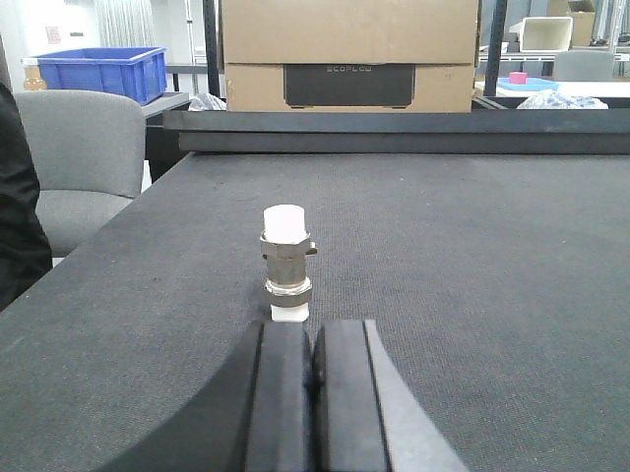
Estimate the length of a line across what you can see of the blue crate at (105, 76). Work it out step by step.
Actual span ≈ 41.8 cm
Edges: (42, 78), (166, 75)
Apparent span = sqrt((166 - 42)^2 + (78 - 75)^2) = 124 px
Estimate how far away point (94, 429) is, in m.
0.29
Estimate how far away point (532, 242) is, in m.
0.54
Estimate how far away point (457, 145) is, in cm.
89.6
